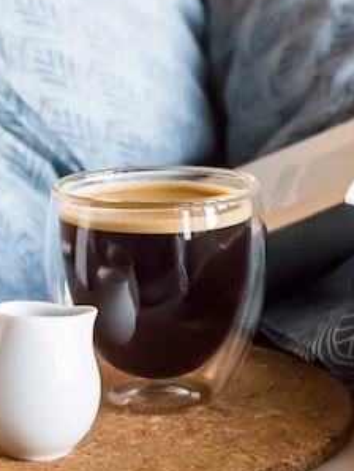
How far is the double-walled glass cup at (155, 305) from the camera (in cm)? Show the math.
Opposite edges: (155, 167), (155, 412)
True size ≈ 9.9 cm
Apparent size = 412 − 167 = 245 px
Focal length ≈ 2080 px
Depth = focal length × true size ÷ apparent size = 2080 × 9.9 ÷ 245 = 84.0 cm
